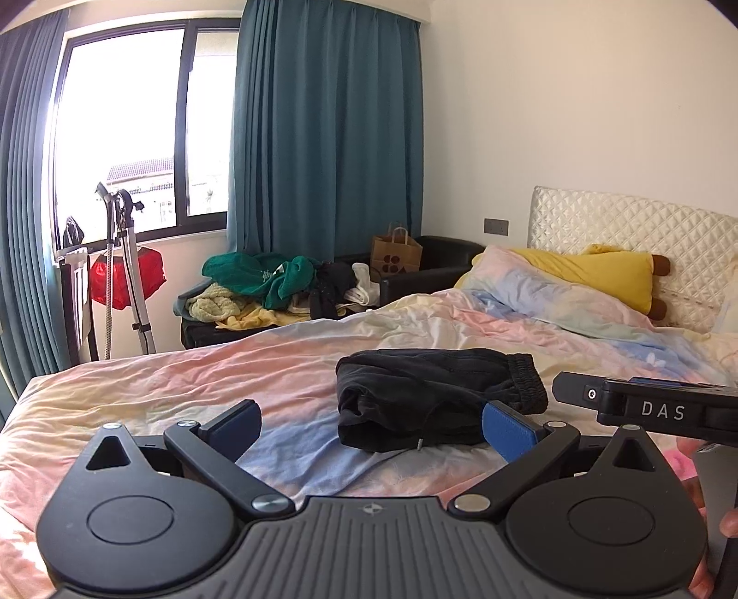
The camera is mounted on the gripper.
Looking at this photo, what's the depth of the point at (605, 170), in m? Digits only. 1.15
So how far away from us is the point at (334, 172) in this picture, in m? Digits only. 1.89
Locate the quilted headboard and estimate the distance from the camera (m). (623, 221), 1.08 m
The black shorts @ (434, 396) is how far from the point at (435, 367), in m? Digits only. 0.10
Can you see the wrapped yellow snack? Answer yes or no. No
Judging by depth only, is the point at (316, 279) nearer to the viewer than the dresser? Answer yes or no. Not in the image
